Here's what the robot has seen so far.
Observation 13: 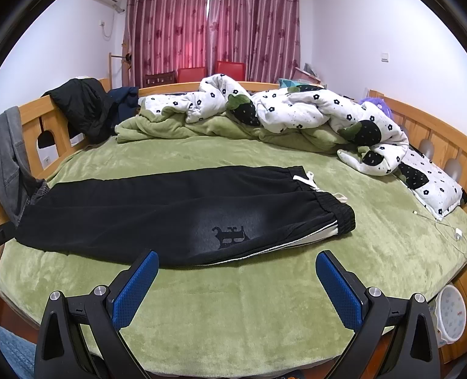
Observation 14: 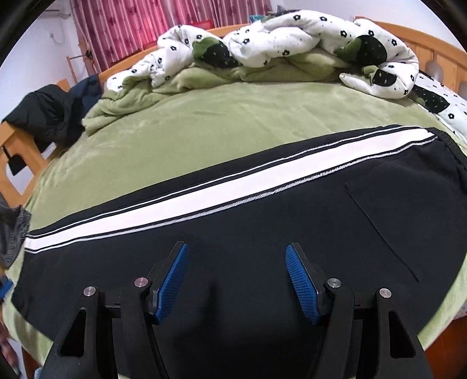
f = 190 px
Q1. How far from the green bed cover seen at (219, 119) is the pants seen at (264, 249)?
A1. 33.2 centimetres.

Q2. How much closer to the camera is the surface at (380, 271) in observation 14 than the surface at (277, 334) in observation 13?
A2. 8.8 centimetres.

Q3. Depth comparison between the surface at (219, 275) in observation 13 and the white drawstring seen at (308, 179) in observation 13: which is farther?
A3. The white drawstring seen at (308, 179) in observation 13.

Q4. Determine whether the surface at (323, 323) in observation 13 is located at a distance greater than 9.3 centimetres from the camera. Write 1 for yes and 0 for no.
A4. 1

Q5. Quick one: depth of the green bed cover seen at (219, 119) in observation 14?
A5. 40.8 centimetres.

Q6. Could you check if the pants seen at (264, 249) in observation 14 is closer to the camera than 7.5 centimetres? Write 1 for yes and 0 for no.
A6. 0

